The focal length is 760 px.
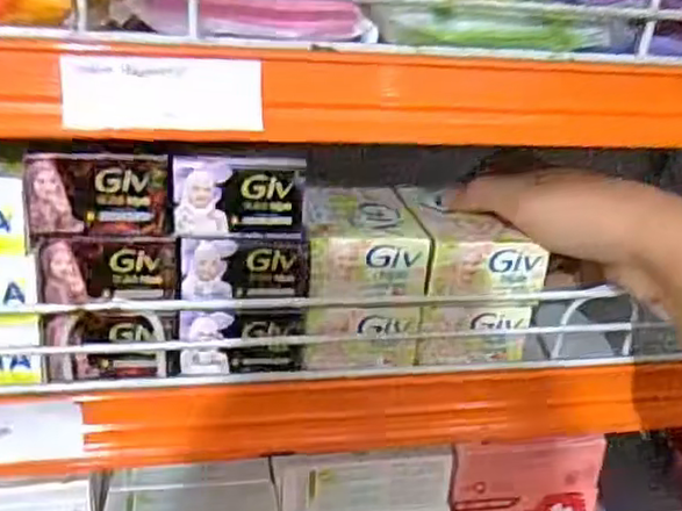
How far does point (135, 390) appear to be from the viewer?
0.350 meters

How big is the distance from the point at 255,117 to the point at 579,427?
0.251 m

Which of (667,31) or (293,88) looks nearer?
(293,88)

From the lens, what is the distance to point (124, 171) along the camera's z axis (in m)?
0.314

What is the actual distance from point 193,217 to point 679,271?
0.670 feet

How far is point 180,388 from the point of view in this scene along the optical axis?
0.355m

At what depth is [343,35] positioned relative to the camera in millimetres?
325

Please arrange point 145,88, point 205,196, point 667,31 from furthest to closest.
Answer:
point 667,31, point 205,196, point 145,88

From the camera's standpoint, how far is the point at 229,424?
1.208 feet

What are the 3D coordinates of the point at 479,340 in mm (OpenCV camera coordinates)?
(68, 42, 375)

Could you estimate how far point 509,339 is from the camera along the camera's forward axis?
0.377 m

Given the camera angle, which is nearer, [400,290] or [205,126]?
[205,126]

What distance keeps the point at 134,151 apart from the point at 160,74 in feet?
0.119

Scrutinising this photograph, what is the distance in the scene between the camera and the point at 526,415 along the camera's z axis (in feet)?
1.335

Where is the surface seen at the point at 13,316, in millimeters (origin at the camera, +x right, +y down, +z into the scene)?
(-139, 26, 322)

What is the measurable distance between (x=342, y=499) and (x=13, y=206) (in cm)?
22.1

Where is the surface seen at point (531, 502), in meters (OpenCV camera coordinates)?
(0.109, 0.142, 0.434)

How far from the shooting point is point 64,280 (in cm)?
32.7

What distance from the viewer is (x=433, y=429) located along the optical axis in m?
0.395

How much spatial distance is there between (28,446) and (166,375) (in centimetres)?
6.7

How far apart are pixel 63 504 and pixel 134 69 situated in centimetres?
21.5

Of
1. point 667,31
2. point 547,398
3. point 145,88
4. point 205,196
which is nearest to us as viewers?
point 145,88

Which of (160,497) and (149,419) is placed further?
(160,497)
